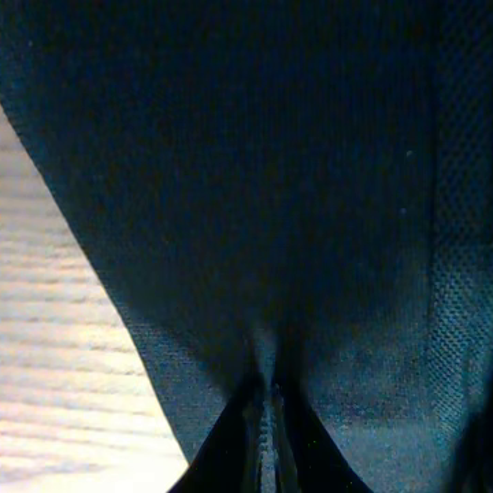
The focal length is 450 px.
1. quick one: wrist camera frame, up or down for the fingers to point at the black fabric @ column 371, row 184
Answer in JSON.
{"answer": "up"}
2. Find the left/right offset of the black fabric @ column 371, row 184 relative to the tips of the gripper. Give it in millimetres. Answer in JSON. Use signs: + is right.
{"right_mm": 17}
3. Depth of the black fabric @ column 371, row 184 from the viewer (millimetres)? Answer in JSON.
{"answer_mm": 70}
